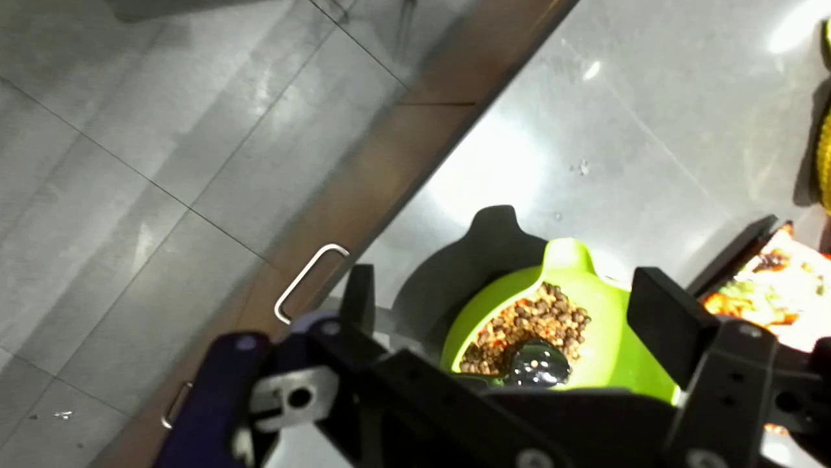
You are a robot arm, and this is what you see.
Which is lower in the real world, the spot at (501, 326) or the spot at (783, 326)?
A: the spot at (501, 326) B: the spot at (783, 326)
A: the spot at (501, 326)
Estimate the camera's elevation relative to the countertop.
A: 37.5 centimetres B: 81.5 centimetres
A: 37.5 centimetres
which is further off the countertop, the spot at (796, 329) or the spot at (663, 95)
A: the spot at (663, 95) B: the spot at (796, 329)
B: the spot at (796, 329)
